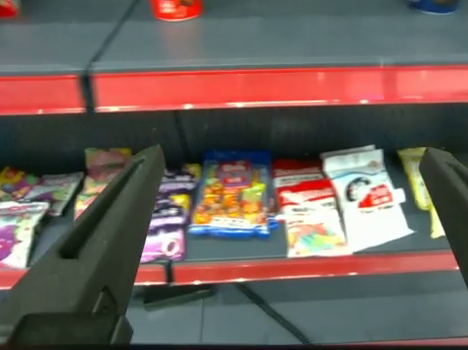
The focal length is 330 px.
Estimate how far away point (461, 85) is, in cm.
36.6
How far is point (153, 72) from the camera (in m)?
0.353
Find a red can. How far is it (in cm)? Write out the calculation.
Position in the image: (176, 0)
Opposite edges: (151, 3), (200, 3)
Size in pixels = 200 − 151 = 49 px
Real size ≈ 6.4 cm
Distance from the camera = focal length × real size / size in pixels = 330 × 6.4 / 49 = 43.1 cm
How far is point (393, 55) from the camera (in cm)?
37.0
